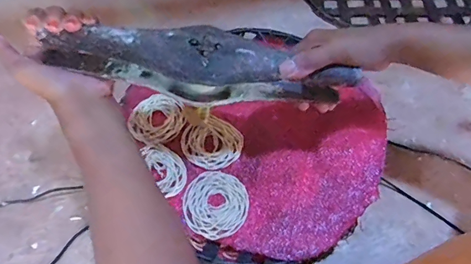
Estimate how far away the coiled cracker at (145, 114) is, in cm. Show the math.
Opposite edges: (127, 121), (187, 121)
Actual size parallel to the image plane ≈ 8.1 cm
Apparent size = 187 - 127 = 60 px
Focal length ≈ 390 px
Distance from the camera = focal length * actual size / apparent size = 390 * 8.1 / 60 = 52.6 cm
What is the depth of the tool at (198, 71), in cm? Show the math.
Opposite edges: (49, 65), (347, 67)
Actual size parallel to the image plane ≈ 30.7 cm
Apparent size = sqrt((347 - 49)^2 + (67 - 65)^2) = 298 px
Distance from the camera = focal length * actual size / apparent size = 390 * 30.7 / 298 = 40.2 cm
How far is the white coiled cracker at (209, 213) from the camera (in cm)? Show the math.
Opposite edges: (215, 171), (215, 240)
Actual size parallel to the image plane ≈ 8.3 cm
Apparent size = 240 - 171 = 69 px
Distance from the camera = focal length * actual size / apparent size = 390 * 8.3 / 69 = 46.9 cm
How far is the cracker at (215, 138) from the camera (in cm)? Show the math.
Opposite edges: (180, 140), (244, 140)
Actual size parallel to the image plane ≈ 8.3 cm
Apparent size = 244 - 180 = 64 px
Distance from the camera = focal length * actual size / apparent size = 390 * 8.3 / 64 = 50.6 cm
